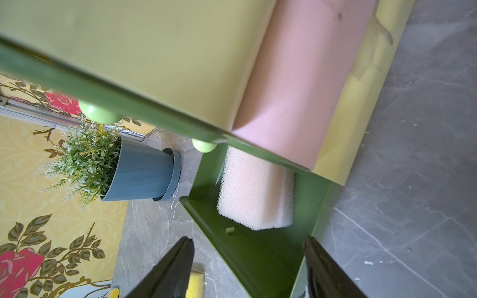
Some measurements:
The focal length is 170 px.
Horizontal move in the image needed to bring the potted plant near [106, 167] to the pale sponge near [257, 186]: right.
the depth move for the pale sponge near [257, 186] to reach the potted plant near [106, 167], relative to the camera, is farther
